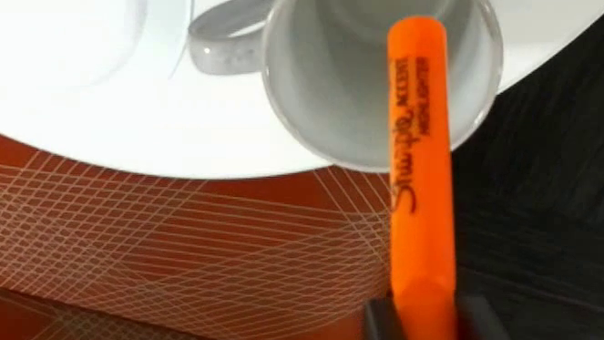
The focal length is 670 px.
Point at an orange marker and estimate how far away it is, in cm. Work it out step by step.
Pixel: (418, 59)
Endpoints: (392, 213), (452, 210)
Apparent size = sqrt((452 - 392)**2 + (213 - 210)**2) = 60 px
True size ~ 1.6 cm
Depth = focal length * true size / apparent size = 670 * 1.6 / 60 = 17.9 cm
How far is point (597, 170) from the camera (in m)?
1.215
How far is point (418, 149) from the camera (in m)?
0.181
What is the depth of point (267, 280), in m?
0.850
